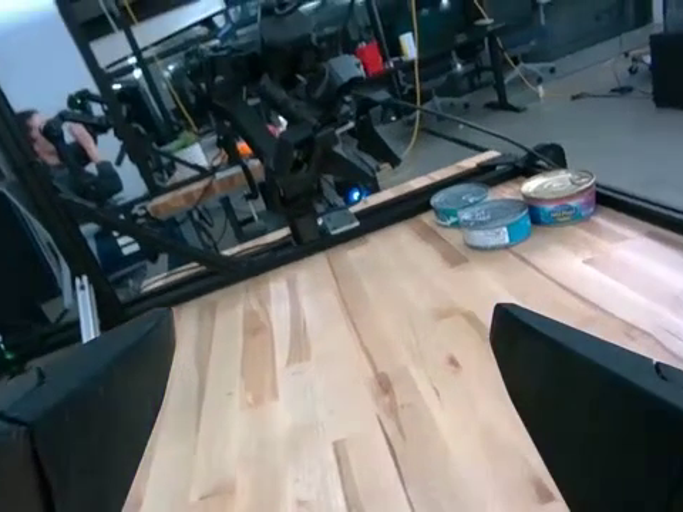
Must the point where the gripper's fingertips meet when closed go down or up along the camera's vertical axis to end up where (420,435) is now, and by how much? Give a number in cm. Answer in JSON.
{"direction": "down", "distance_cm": 12.5}

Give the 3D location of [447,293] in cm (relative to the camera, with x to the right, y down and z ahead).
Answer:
(12.0, 4.3, 54.8)

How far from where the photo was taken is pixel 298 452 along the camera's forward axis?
396mm

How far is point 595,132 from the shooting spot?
333.2 cm

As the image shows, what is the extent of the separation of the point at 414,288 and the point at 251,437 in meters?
0.264

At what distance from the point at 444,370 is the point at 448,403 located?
0.042 m

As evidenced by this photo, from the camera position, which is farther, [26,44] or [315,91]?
[26,44]

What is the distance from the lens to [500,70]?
492.0 centimetres

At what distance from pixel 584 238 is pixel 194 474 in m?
0.490

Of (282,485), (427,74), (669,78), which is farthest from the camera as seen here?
(427,74)

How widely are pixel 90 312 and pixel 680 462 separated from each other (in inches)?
30.55

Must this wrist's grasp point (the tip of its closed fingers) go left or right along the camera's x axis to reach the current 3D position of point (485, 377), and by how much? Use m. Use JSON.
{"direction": "right", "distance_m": 0.122}

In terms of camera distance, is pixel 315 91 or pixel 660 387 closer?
pixel 660 387

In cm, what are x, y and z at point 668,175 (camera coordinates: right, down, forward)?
(163.4, -40.4, 246.7)

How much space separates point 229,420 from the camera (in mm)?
461

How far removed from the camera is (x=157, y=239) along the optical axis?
0.727 meters

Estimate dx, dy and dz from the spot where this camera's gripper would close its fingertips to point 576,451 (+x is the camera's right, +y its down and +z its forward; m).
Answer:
(0.040, 0.016, -0.025)

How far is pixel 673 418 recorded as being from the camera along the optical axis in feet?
0.219

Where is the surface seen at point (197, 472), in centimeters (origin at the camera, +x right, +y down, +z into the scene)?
(-13.1, 19.6, 40.9)

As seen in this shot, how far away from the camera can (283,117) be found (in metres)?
0.587

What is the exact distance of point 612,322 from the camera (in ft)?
1.400

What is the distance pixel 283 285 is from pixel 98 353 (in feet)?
2.078

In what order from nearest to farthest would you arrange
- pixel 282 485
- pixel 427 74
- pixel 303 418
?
pixel 282 485
pixel 303 418
pixel 427 74

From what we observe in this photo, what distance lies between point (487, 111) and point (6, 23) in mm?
4357

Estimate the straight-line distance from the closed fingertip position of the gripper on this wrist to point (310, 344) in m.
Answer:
0.440

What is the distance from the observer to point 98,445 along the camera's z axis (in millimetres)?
71

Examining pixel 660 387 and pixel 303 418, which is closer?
pixel 660 387
